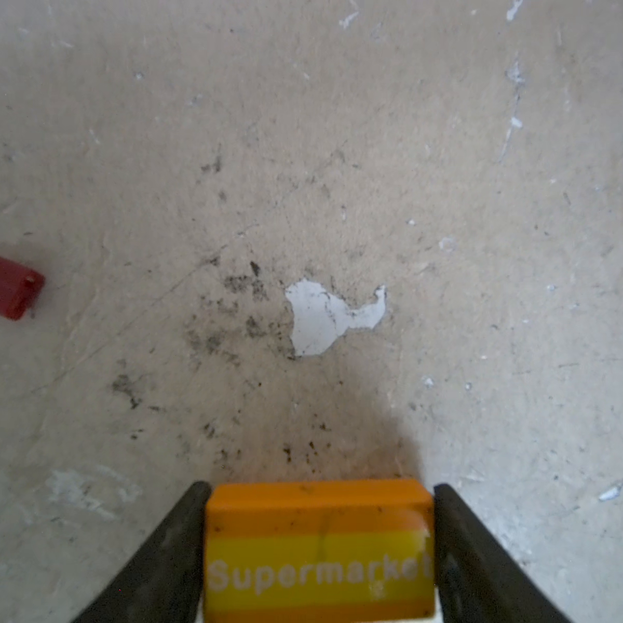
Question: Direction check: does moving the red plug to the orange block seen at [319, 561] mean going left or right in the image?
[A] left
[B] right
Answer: [B]

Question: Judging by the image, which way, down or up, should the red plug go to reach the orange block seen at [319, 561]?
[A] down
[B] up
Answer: [A]

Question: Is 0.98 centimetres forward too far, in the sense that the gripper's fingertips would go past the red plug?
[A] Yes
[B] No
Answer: [B]

